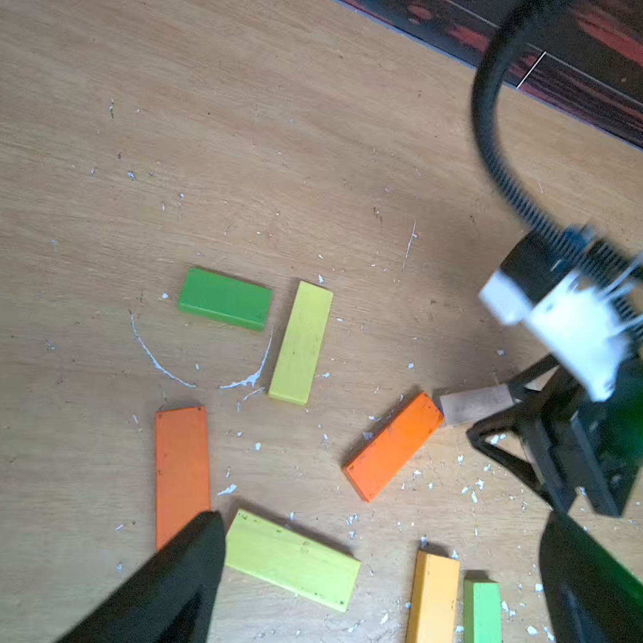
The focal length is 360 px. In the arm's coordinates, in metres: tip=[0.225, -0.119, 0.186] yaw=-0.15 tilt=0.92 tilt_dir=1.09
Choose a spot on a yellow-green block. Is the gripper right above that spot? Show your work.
Yellow-green block: pixel (292, 559)
Going straight down, the gripper lands at: (274, 498)
Offset right in the picture ≈ 0.012 m
Offset up in the picture ≈ -0.033 m
Picture right, in the arm's axes = (cos(yaw), sin(yaw)) = (cos(-0.15), sin(-0.15)) = (0.989, -0.149)
Picture up, in the arm's axes = (-sin(yaw), cos(yaw)) = (0.149, 0.989)
Move = offset right × picture right + offset up × picture up = 0.012 × (0.989, -0.149) + (-0.033) × (0.149, 0.989) = (0.007, -0.034) m
New position = tip + move = (0.225, -0.119) + (0.007, -0.034) = (0.232, -0.153) m
Distance to move = √(0.007² + (-0.034)²) = 0.035 m
Lined up (within 0.02 m)? 0.035 ≥ 0.02, so no
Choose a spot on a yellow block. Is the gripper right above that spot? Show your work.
Yellow block: pixel (301, 343)
Going straight down, the gripper lands at: (274, 498)
Offset right in the picture ≈ 0.009 m
Offset up in the picture ≈ 0.102 m
Picture right, in the arm's axes = (cos(yaw), sin(yaw)) = (cos(-0.15), sin(-0.15)) = (0.989, -0.149)
Picture up, in the arm's axes = (-sin(yaw), cos(yaw)) = (0.149, 0.989)
Move = offset right × picture right + offset up × picture up = 0.009 × (0.989, -0.149) + 0.102 × (0.149, 0.989) = (0.024, 0.100) m
New position = tip + move = (0.225, -0.119) + (0.024, 0.100) = (0.249, -0.019) m
Distance to move = √(0.024² + 0.100²) = 0.103 m
Lined up (within 0.02 m)? 0.103 ≥ 0.02, so no
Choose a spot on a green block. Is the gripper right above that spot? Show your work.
Green block: pixel (226, 298)
Going straight down, the gripper lands at: (274, 498)
Offset right in the picture ≈ -0.050 m
Offset up in the picture ≈ 0.127 m
Picture right, in the arm's axes = (cos(yaw), sin(yaw)) = (cos(-0.15), sin(-0.15)) = (0.989, -0.149)
Picture up, in the arm's axes = (-sin(yaw), cos(yaw)) = (0.149, 0.989)
Move = offset right × picture right + offset up × picture up = -0.050 × (0.989, -0.149) + 0.127 × (0.149, 0.989) = (-0.031, 0.133) m
New position = tip + move = (0.225, -0.119) + (-0.031, 0.133) = (0.194, 0.014) m
Distance to move = √((-0.031)² + 0.133²) = 0.137 m
Lined up (within 0.02 m)? 0.137 ≥ 0.02, so no
